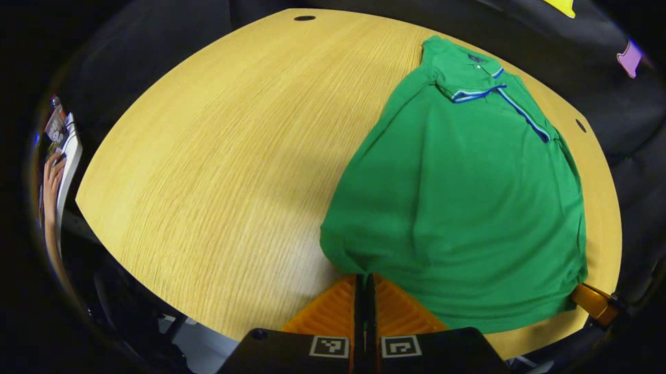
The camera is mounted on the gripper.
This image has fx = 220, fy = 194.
Can you tell how far pixel x=253, y=249 is from the camera?

Maybe 15.9 centimetres.

How far back from the lens is the blue-and-white trimmed collar located at x=476, y=94?

The depth is 24.1 centimetres.

Need the camera-distance difference: pixel x=521, y=156 minus the green polo shirt located at x=463, y=200.

It's 2.7 centimetres deeper.

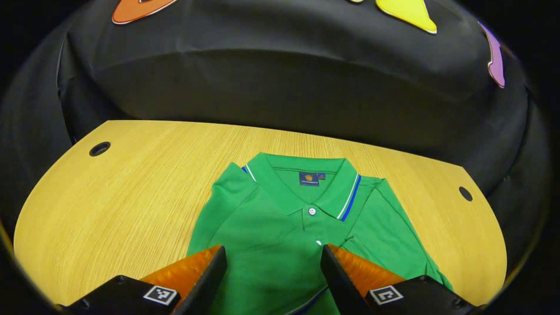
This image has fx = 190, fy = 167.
Can you tell how far the green polo shirt located at x=277, y=236 is from the camera?

Maybe 16.6 centimetres.

How far back from the lens is pixel x=253, y=278?

The depth is 12.9 centimetres.

Need the camera-distance difference: pixel x=236, y=59 minus the wooden table located at x=125, y=195.

It's 10.8 centimetres deeper.

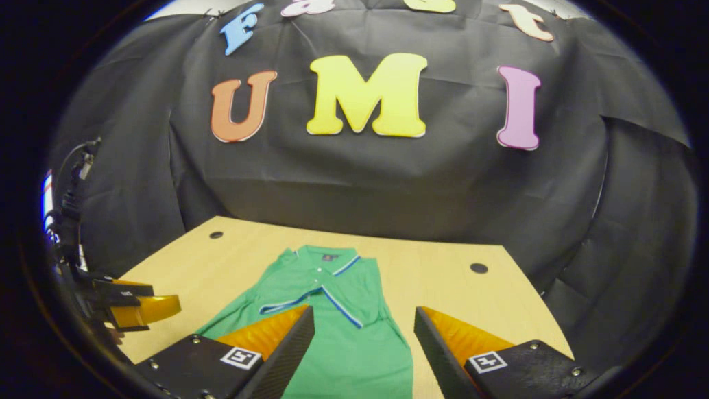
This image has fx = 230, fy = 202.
Can you tell how far the shirt located at x=347, y=365 is from the camera?

Maybe 24.9 centimetres.

How far back from the lens is pixel x=260, y=362?

The depth is 6.2 centimetres.

Need the camera-distance difference: pixel x=238, y=144 minus pixel x=258, y=310.

It's 35.2 centimetres deeper.

